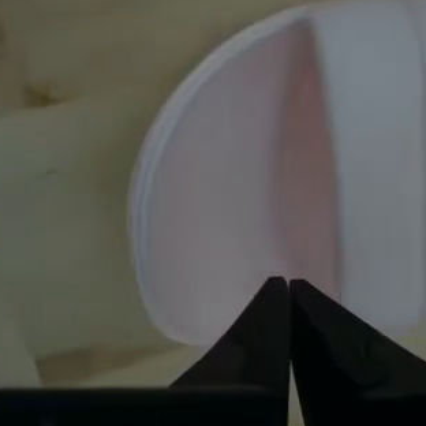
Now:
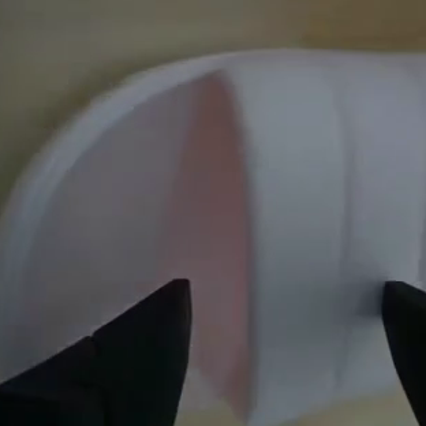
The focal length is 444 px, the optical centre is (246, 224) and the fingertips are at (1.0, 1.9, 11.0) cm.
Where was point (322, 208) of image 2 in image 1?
[398, 153]
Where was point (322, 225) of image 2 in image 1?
[399, 170]
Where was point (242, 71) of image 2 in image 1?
[325, 22]
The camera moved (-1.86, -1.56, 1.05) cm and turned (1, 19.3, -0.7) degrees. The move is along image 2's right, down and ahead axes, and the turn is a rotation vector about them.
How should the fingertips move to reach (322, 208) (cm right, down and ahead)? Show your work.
Match in image 1: (398, 153)
Lens distortion: small
With the camera's turn undone = (398, 153) rotated by (-1, -19.3, 0.7) degrees = (243, 165)
Disparity in x = 243 − 322 = -79 px
Pixels from centre = 243 − 246 = -3 px
Depth = (focal length × move right − pixels from centre × move ahead) ÷ disparity = (444 × (-1.86) − (-3) × 1.05) ÷ (-79) = (-825.84 − (-3.15)) ÷ (-79) = -822.69 ÷ (-79) = 10.4 cm
Right of the camera = (x − centre x) × depth ÷ focal length = (322 − 246) × 10.4 ÷ 444 = 1.8 cm
Down from the camera = (y − centre y) × depth ÷ focal length = (208 − 224) × 10.4 ÷ 444 = -0.4 cm
Offset = (right, down, depth) − fingertips = (1.8, -0.4, 10.4) − (1.0, 1.9, 11.0) = (0.8, -2.3, -0.6) cm
Between the fingers? no
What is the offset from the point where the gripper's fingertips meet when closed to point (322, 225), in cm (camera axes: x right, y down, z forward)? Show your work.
Match in image 1: (399, 170)
Lens distortion: small
With the camera's turn undone = (399, 170) rotated by (-1, -19.3, 0.7) degrees = (244, 182)
Disparity in x = 244 − 322 = -78 px
Pixels from centre = 244 − 246 = -2 px
Depth = (focal length × move right − pixels from centre × move ahead) ÷ disparity = (444 × (-1.86) − (-2) × 1.05) ÷ (-78) = (-825.84 − (-2.1)) ÷ (-78) = -823.74 ÷ (-78) = 10.6 cm
Right of the camera = (x − centre x) × depth ÷ focal length = (322 − 246) × 10.6 ÷ 444 = 1.8 cm
Down from the camera = (y − centre y) × depth ÷ focal length = (225 − 224) × 10.6 ÷ 444 = 0.0 cm
Offset = (right, down, depth) − fingertips = (1.8, 0.0, 10.6) − (1.0, 1.9, 11.0) = (0.8, -1.9, -0.4) cm
Between the fingers? no
